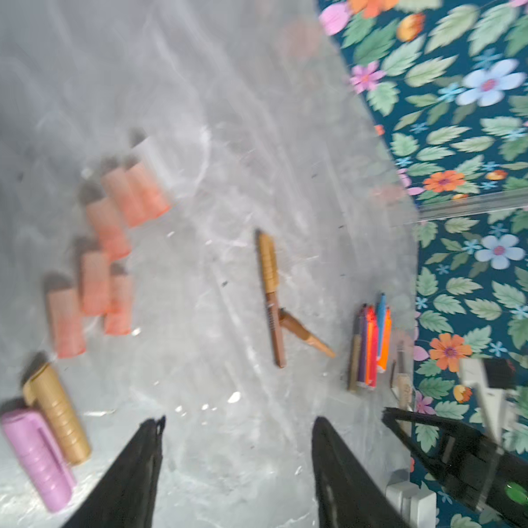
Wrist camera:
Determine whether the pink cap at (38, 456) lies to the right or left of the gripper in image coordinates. left
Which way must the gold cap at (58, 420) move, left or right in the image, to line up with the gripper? right
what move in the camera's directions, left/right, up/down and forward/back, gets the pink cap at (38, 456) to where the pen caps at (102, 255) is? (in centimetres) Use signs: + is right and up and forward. [2.1, 10.0, 2.7]
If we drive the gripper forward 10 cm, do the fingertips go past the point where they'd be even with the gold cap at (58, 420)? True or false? true
